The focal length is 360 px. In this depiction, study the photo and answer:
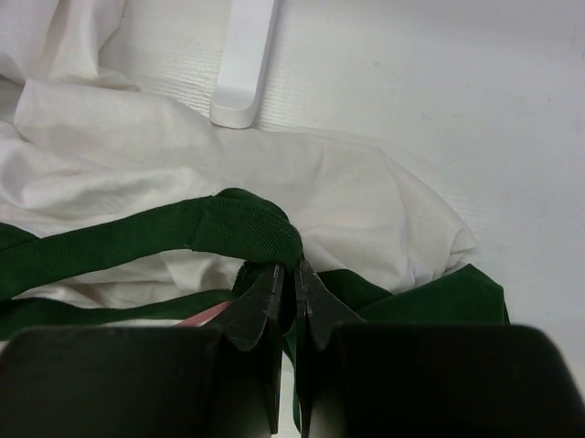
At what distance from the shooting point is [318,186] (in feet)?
0.790

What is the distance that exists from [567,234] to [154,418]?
31.8 cm

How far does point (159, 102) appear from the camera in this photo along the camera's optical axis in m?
0.223

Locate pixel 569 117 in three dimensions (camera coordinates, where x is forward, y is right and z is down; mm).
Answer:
(261, 205, -74)

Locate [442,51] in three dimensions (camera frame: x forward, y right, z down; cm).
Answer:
(26.1, 11.3, -12.2)

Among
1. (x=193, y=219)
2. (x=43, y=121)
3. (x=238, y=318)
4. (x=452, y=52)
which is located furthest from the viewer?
(x=452, y=52)

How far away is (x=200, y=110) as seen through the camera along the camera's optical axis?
263mm

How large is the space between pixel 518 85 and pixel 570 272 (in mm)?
144

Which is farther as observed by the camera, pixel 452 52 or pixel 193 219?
pixel 452 52

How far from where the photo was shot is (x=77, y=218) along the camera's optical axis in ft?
0.642

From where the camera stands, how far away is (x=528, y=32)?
260mm

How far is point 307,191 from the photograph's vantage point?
23.9cm

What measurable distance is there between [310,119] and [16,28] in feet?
0.655

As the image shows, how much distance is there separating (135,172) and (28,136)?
0.072 meters

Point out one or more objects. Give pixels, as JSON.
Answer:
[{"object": "pink hanger", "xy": [203, 314]}]

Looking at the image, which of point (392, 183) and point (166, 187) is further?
point (392, 183)

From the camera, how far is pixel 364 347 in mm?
38

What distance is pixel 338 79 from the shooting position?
10.36 inches
